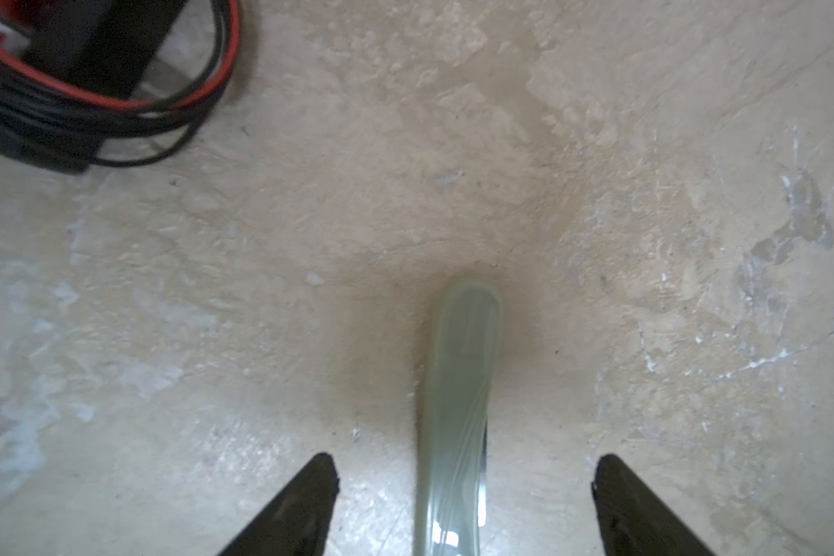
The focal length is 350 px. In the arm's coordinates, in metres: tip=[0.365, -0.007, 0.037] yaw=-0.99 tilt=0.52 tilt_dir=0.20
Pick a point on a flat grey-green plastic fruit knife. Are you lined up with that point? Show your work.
Flat grey-green plastic fruit knife: pixel (459, 382)
Going straight down, the gripper lands at: (451, 439)
Gap right in the image ≈ 0.002 m
Gap up in the image ≈ 0.018 m
Image right, in the arm's axes = (cos(yaw), sin(yaw)) = (cos(-0.99), sin(-0.99)) = (0.549, -0.836)
Image up, in the arm's axes = (-sin(yaw), cos(yaw)) = (0.836, 0.549)
Move = gap right * image right + gap up * image up = 0.002 * (0.549, -0.836) + 0.018 * (0.836, 0.549) = (0.016, 0.008) m
New position = tip + move = (0.365, -0.007) + (0.016, 0.008) = (0.381, 0.001) m
Distance to move = sqrt(0.016^2 + 0.008^2) = 0.018 m
Lined up (within 0.02 m)? 0.018 < 0.02, so yes
